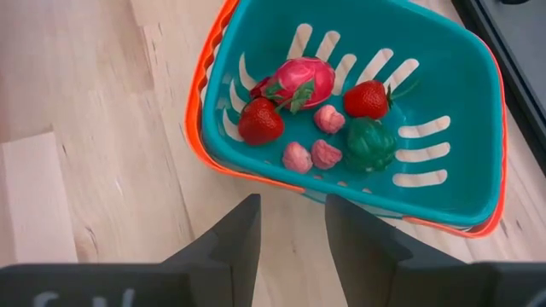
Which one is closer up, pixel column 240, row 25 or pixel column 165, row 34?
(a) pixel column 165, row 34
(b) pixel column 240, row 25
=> (b) pixel column 240, row 25
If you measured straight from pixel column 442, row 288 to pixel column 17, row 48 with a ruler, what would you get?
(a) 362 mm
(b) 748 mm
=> (a) 362 mm
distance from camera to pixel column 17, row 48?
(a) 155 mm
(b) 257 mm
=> (b) 257 mm
